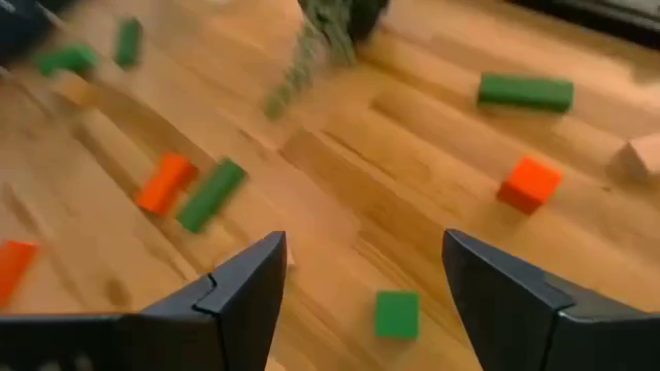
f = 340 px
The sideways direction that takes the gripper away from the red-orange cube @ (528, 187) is left.
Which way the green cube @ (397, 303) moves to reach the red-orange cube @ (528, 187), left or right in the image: right.
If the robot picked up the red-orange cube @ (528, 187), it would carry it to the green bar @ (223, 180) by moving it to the left in the frame.
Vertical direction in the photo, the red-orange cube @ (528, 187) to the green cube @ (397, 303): down.
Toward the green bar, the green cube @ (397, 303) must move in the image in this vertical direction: up.
